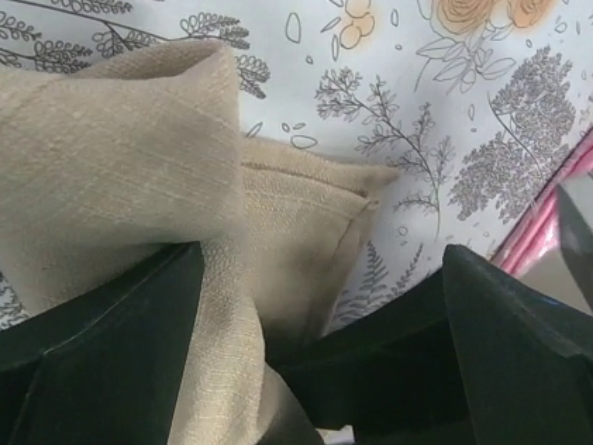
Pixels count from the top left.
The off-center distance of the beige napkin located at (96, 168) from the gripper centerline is four centimetres to the left.
